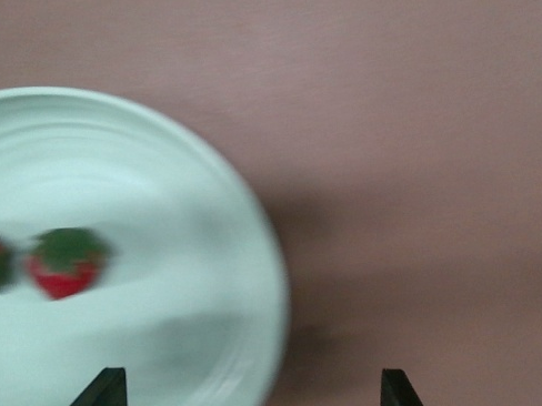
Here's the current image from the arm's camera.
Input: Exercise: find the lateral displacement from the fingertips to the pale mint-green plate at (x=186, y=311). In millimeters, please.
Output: 38 millimeters to the left
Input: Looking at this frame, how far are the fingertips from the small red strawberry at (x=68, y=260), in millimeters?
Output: ~96 millimeters
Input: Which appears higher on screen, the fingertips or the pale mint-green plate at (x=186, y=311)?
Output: the pale mint-green plate at (x=186, y=311)
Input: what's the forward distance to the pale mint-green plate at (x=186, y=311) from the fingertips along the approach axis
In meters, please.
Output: ~0.05 meters
